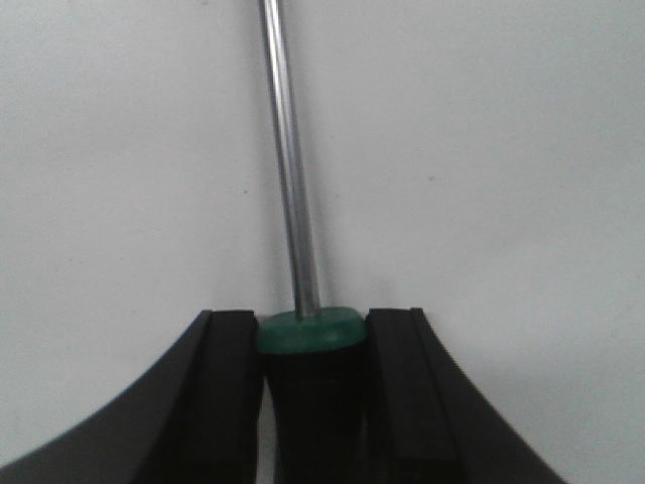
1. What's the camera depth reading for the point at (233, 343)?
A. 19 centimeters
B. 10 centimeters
B
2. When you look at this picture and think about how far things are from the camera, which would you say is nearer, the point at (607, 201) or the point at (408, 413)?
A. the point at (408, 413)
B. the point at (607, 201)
A
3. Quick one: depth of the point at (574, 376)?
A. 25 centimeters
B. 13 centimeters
B
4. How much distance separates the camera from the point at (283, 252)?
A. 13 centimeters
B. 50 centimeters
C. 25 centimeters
A
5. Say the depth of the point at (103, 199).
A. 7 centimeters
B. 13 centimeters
B
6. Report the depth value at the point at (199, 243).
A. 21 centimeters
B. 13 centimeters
B
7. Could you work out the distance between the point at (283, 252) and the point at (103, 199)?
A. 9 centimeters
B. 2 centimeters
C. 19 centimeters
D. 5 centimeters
D
